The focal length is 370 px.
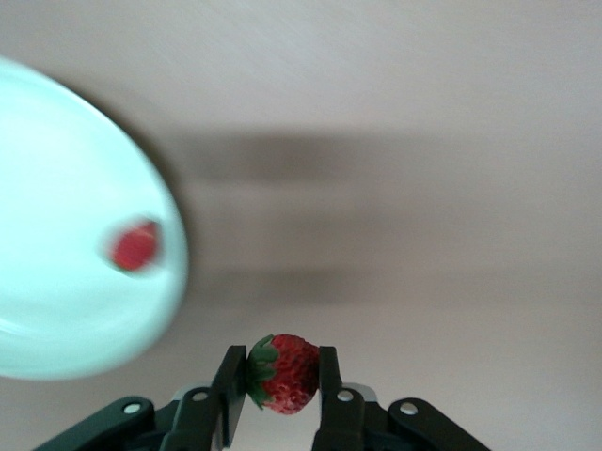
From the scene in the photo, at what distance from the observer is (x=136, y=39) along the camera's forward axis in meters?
0.20

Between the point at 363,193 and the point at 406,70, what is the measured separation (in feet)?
0.26

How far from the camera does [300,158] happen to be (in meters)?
0.23

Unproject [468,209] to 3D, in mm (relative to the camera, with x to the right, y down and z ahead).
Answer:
(113, -14, 249)

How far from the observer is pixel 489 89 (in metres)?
0.22

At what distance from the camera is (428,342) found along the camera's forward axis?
28.7 cm

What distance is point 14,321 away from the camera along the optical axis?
0.25 metres

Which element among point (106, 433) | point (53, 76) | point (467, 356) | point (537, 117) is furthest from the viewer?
point (467, 356)

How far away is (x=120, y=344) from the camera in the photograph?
0.818 ft

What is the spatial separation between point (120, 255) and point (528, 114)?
0.27 meters

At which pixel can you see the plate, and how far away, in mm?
(56,311), 251 mm

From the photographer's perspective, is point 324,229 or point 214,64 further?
point 324,229

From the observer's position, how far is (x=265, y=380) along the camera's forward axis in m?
0.14

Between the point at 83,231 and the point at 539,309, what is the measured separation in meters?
0.34

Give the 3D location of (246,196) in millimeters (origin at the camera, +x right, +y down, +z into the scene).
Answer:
(-37, -21, 237)

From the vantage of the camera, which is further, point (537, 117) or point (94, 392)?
point (94, 392)

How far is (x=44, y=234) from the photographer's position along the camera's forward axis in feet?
0.77

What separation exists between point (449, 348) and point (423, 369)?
28 millimetres

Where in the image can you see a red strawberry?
(283, 373)
